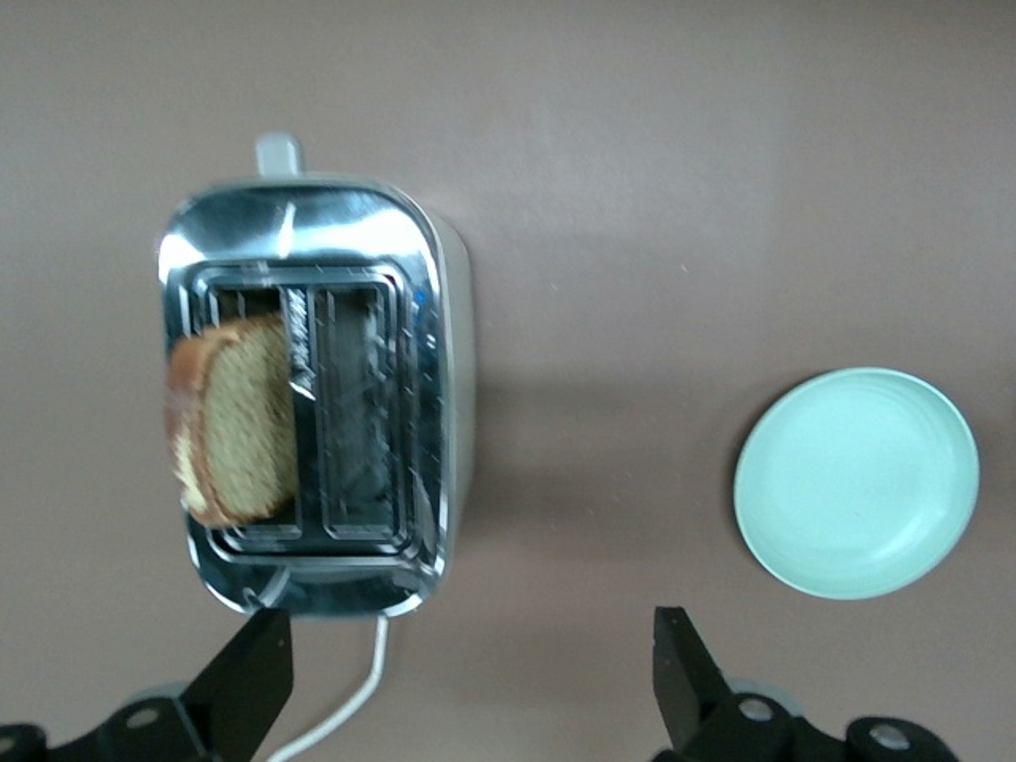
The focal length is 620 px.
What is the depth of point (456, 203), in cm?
48.9
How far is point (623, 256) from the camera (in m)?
0.495
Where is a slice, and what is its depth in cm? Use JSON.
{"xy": [230, 429], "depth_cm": 30.8}
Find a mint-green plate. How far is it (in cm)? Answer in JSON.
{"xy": [854, 483], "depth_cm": 52.1}
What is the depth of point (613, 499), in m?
0.531
